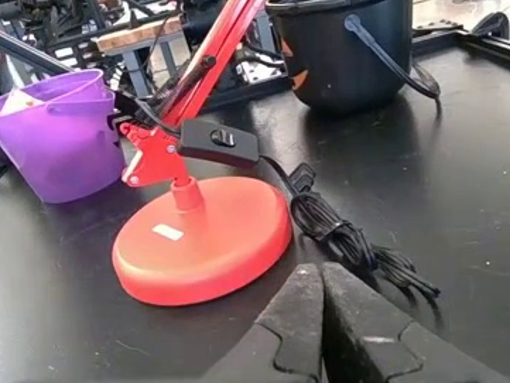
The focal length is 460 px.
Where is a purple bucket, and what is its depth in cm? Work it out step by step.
Location: (54, 139)
Edges: (11, 162), (115, 110)
Apparent size = √((115 - 11)² + (162 - 110)²) = 116 px
True size ≈ 12.7 cm
Distance from the camera = focal length × true size / apparent size = 460 × 12.7 / 116 = 50.4 cm
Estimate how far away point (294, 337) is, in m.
0.068
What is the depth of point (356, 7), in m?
0.476
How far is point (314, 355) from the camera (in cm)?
6.4
